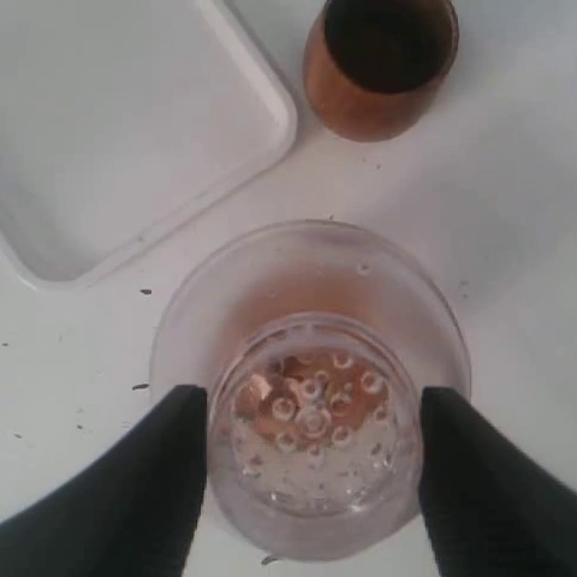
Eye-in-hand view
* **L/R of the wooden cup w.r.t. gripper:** Right
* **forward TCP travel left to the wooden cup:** 228 mm
